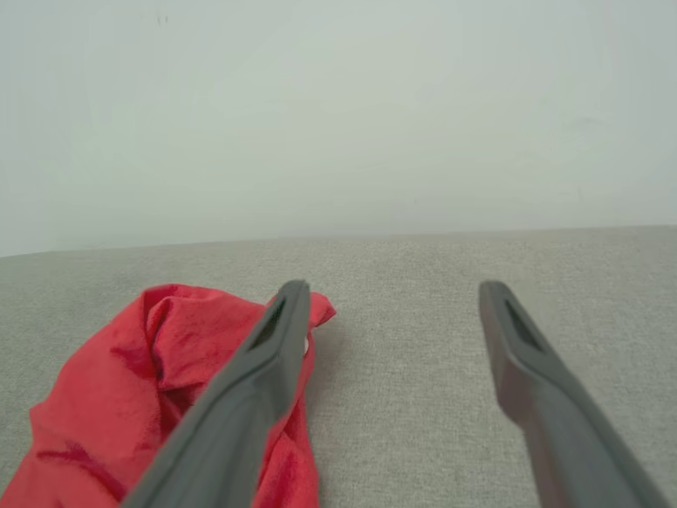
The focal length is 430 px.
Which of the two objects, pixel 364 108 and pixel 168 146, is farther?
pixel 168 146

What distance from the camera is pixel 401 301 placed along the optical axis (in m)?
0.356

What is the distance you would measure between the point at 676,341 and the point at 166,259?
1.655 feet

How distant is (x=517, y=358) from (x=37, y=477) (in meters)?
0.228

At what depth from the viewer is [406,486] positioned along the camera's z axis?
22.1 cm

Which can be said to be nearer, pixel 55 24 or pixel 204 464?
pixel 204 464

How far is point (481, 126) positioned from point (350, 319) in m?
0.359

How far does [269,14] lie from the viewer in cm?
56.0

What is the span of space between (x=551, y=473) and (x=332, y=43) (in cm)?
58.3

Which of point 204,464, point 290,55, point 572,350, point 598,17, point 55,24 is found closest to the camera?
point 204,464

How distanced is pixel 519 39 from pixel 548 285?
0.331 metres

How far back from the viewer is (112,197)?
2.521 feet

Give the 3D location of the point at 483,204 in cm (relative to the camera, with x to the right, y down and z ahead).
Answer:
(21.4, -7.4, 61.0)

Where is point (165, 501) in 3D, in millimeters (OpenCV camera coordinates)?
(-23, 33, 58)

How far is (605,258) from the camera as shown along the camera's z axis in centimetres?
36.7

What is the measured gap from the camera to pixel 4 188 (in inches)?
32.28

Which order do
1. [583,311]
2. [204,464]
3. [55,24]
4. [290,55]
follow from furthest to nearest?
[55,24] → [290,55] → [583,311] → [204,464]

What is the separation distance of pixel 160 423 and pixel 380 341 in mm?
161

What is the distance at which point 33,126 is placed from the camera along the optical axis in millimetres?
734

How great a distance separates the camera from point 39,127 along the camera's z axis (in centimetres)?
73.3

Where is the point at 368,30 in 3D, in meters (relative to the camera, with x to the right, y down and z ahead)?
(0.038, -0.281, 0.539)

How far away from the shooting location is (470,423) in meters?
0.243
